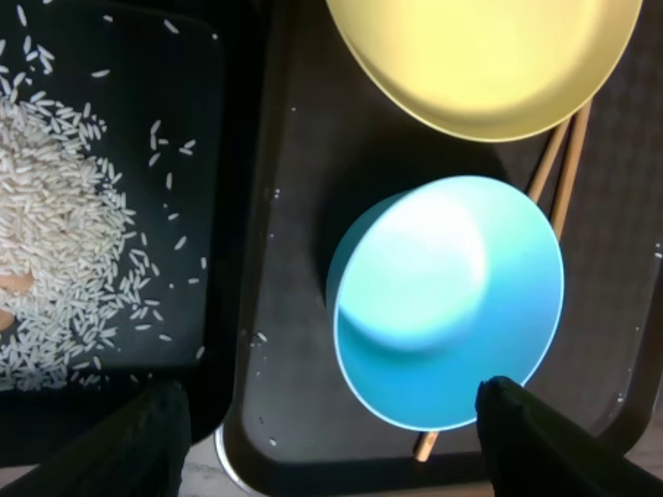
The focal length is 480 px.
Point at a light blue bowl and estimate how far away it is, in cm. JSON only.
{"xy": [447, 300], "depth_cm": 26.4}
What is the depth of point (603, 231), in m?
0.298
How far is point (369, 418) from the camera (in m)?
0.267
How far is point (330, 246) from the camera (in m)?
0.240
